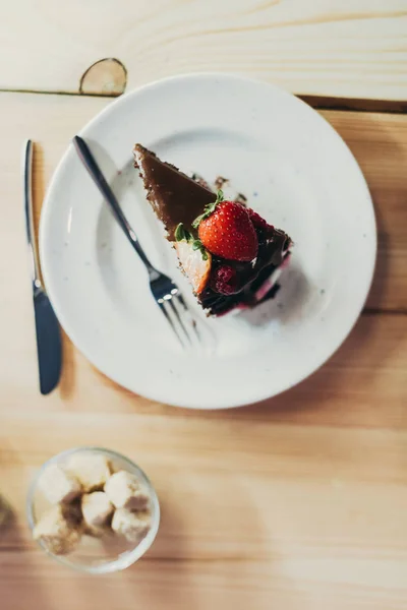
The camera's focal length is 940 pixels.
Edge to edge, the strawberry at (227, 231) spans 38mm.
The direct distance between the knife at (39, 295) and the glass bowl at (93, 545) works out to 195mm.
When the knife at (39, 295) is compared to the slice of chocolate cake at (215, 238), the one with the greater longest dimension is the knife.
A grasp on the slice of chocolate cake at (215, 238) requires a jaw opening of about 65mm.
